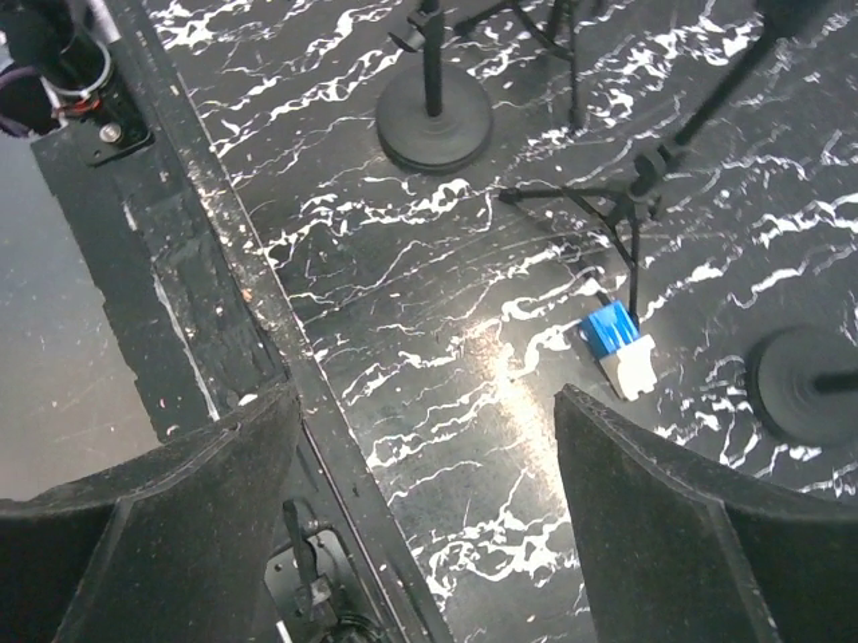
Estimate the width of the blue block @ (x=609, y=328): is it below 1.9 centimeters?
no
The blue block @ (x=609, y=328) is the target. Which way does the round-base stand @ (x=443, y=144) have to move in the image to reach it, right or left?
right
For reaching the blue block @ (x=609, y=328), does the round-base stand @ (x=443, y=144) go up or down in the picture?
down
